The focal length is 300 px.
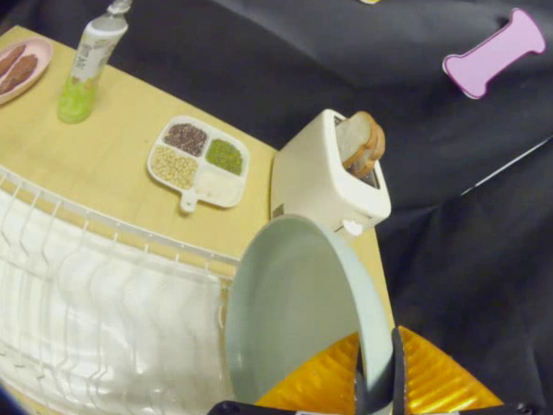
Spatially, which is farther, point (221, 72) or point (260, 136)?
point (260, 136)

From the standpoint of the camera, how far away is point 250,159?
60.8 cm

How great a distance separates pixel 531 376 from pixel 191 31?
1158 mm

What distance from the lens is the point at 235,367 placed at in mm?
252

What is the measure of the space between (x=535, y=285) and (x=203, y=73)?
3.172ft

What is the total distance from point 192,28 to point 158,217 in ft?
1.31

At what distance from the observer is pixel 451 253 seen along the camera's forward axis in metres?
0.77

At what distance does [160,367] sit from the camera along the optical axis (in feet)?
0.85

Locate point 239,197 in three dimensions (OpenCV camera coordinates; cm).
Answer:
(-6.5, -1.9, 51.0)

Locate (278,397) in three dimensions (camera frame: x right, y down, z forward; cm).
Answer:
(-0.7, 7.6, 8.7)

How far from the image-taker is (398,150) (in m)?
0.73

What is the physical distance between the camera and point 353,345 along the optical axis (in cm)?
12.0

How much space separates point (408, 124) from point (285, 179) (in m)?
0.39

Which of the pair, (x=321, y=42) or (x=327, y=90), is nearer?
(x=321, y=42)

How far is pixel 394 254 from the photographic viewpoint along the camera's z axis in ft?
3.13

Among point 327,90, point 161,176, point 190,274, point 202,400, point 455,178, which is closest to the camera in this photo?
point 202,400

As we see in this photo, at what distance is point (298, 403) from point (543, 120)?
3.238 ft

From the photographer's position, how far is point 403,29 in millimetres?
458

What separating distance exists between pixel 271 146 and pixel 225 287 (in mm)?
440

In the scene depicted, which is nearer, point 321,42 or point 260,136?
point 321,42

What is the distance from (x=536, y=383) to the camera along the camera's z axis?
1.229 ft

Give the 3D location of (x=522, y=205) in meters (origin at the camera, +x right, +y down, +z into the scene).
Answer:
(0.675, -0.014, 0.623)

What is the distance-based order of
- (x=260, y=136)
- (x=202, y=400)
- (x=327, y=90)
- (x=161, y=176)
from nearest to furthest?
(x=202, y=400) < (x=161, y=176) < (x=327, y=90) < (x=260, y=136)
